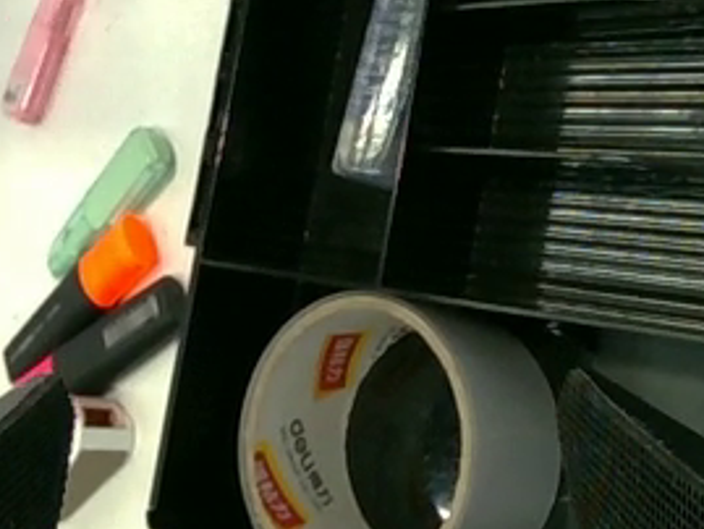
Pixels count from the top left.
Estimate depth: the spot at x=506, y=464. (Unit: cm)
27 cm.
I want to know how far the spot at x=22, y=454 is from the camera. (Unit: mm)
Looks like 125 mm.
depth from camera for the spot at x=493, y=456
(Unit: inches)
The spot at x=493, y=456 sits about 10 in away.
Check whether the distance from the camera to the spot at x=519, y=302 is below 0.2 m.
No
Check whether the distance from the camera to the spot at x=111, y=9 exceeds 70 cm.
No
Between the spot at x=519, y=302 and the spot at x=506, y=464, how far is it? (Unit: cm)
That's roughly 6 cm.
